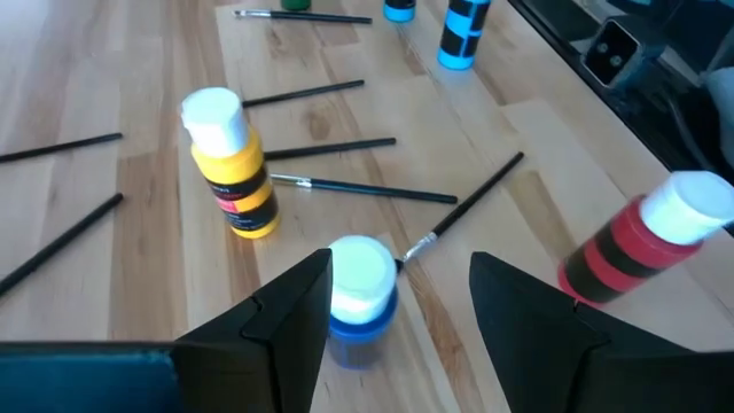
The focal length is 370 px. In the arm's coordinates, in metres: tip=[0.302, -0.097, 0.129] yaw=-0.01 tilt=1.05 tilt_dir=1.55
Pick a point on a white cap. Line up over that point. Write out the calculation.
White cap: pixel (360, 299)
Where the gripper would land: (394, 329)
Offset right in the picture ≈ -0.013 m
Offset up in the picture ≈ 0.000 m
Picture right, in the arm's axes = (cos(yaw), sin(yaw)) = (cos(-0.01), sin(-0.01)) = (1.000, -0.010)
Picture up, in the arm's axes = (-sin(yaw), cos(yaw)) = (0.010, 1.000)
Move = offset right · picture right + offset up · picture up = -0.013 · (1.000, -0.010) + 0.000 · (0.010, 1.000) = (-0.013, 0.000) m
Goal = tip + move = (0.302, -0.097) + (-0.013, 0.000) = (0.289, -0.097) m
Distance to move = √((-0.013)² + 0.000²) = 0.013 m
Lined up before moving (within 0.02 m)? 0.013 < 0.02, so yes
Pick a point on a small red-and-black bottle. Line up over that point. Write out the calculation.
Small red-and-black bottle: pixel (637, 239)
Where the gripper would land: (394, 329)
Offset right in the picture ≈ 0.114 m
Offset up in the picture ≈ 0.042 m
Picture right, in the arm's axes = (cos(yaw), sin(yaw)) = (cos(-0.01), sin(-0.01)) = (1.000, -0.010)
Picture up, in the arm's axes = (-sin(yaw), cos(yaw)) = (0.010, 1.000)
Move = offset right · picture right + offset up · picture up = 0.114 · (1.000, -0.010) + 0.042 · (0.010, 1.000) = (0.114, 0.041) m
Goal = tip + move = (0.302, -0.097) + (0.114, 0.041) = (0.416, -0.056) m
Distance to move = √(0.114² + 0.041²) = 0.121 m
Lined up before moving (within 0.02 m)? 0.121 ≥ 0.02, so no
